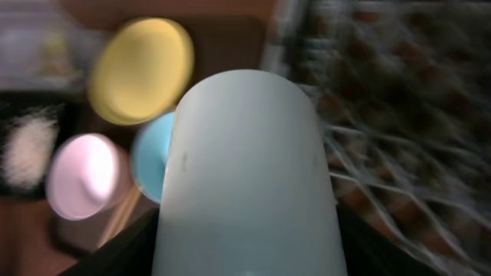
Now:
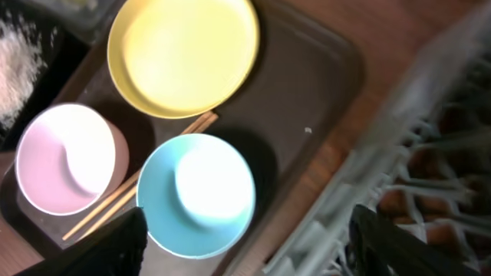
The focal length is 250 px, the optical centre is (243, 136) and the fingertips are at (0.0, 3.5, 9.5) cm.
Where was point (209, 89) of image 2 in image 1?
[166, 90]
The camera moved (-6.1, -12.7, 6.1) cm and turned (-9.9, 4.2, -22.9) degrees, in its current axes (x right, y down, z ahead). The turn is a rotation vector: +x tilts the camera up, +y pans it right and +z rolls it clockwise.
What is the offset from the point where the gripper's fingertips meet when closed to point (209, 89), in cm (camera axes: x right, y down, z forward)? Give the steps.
Match in image 1: (166, 90)
Lens distortion: small
Corrected for the turn = (166, 90) rotated by (9.9, -4.2, 22.9) degrees = (176, 10)
Disparity in y = 10 − 89 = -79 px
Pixels from centre = 10 − 136 = -126 px
Depth = (focal length × move down − pixels from centre × move ahead) ÷ disparity = (250 × (-12.7) − (-126) × 6.1) ÷ (-79) = (-3175 − (-768.6)) ÷ (-79) = -2406.4 ÷ (-79) = 30.5 cm
Right of the camera = (x − centre x) × depth ÷ focal length = (209 − 243) × 30.5 ÷ 250 = -4.1 cm
Down from the camera = (y − centre y) × depth ÷ focal length = (89 − 136) × 30.5 ÷ 250 = -5.7 cm
From the fingertips = (right, down, depth) − fingertips = (-4.1, -5.7, 30.5) − (0.0, 3.5, 9.5) = (-4.1, -9.2, 21.0) cm
Between the fingers? no
